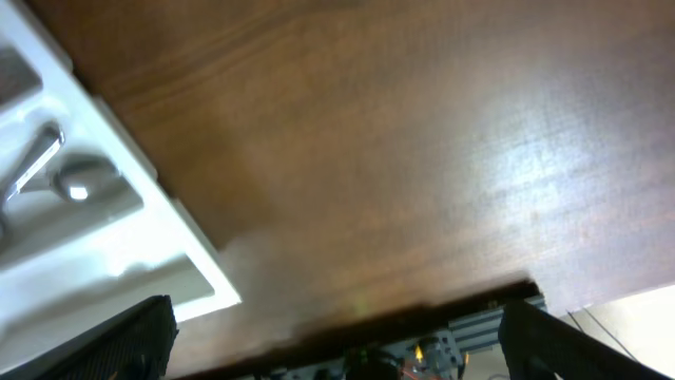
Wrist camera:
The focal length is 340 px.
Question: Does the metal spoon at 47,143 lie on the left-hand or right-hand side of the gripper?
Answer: left

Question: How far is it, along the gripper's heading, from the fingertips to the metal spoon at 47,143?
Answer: 21.0 centimetres

